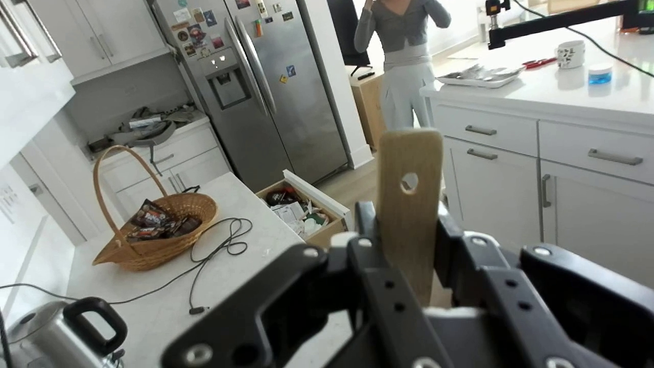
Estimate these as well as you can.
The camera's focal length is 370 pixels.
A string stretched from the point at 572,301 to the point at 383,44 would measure 2.11 m.
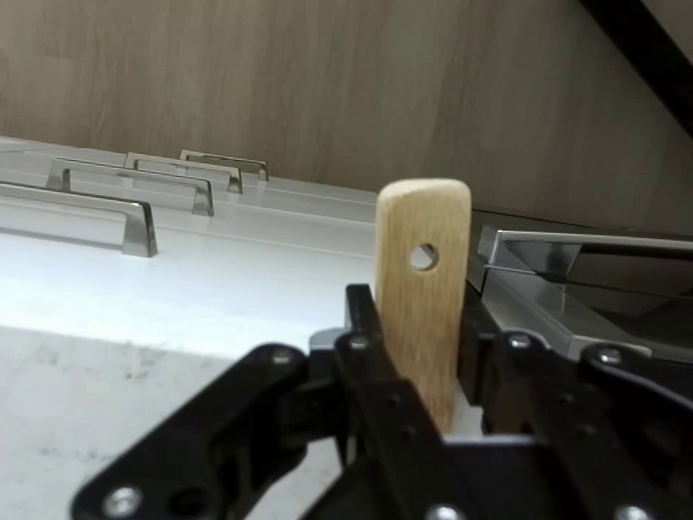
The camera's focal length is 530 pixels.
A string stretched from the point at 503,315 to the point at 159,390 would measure 0.24 m.
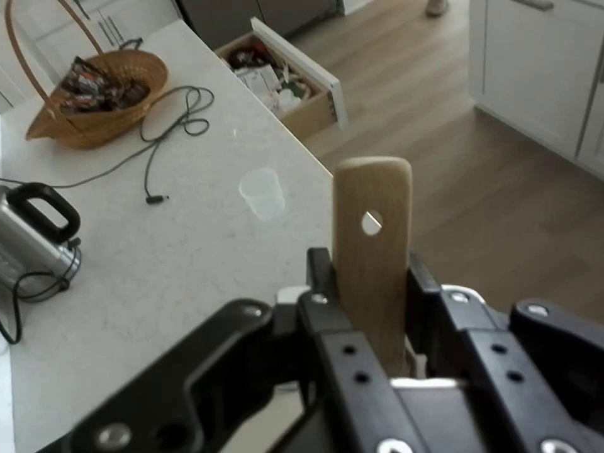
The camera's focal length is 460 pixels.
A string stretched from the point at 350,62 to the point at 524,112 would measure 1.13 m.
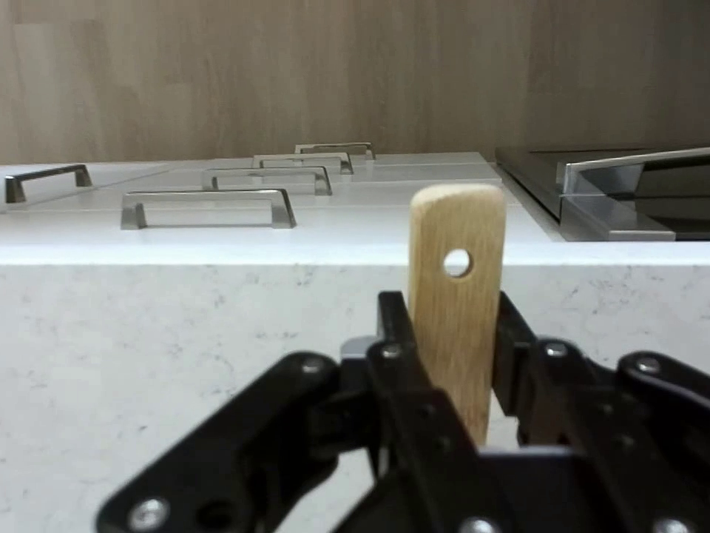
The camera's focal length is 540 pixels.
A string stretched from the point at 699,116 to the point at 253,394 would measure 1.25 m.
